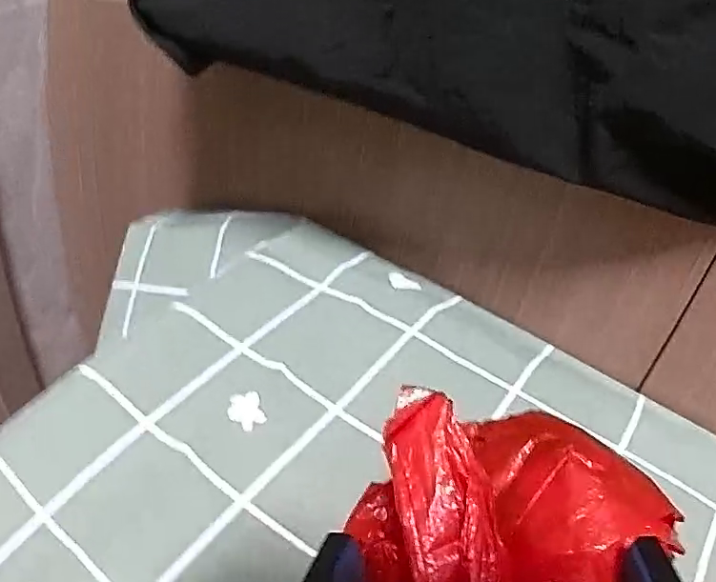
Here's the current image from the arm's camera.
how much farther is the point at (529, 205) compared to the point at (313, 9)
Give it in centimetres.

3.1 cm.

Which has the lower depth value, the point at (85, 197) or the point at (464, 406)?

The point at (464, 406).

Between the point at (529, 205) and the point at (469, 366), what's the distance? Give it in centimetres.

7.1 cm.

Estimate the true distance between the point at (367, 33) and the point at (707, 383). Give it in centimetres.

19.4 cm.

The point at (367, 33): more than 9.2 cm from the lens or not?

Yes.

